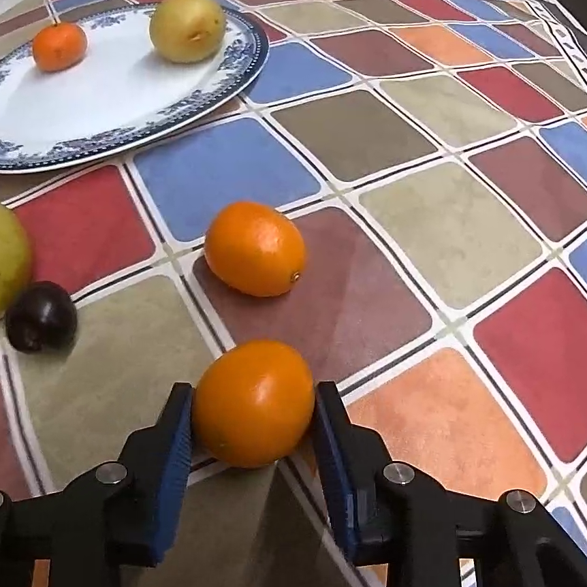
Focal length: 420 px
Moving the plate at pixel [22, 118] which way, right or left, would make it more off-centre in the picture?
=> left
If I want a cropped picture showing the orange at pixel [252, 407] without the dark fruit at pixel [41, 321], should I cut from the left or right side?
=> left
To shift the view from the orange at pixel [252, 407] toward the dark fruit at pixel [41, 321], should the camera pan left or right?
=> left
